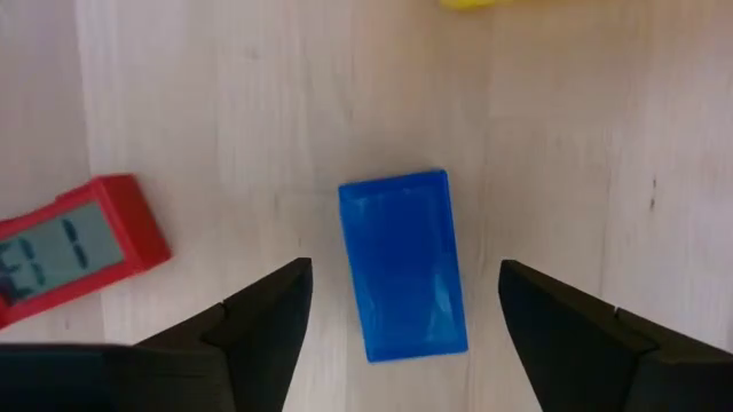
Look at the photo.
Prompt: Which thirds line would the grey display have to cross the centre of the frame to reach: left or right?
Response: Right

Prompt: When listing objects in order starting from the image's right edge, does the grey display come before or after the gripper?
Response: After

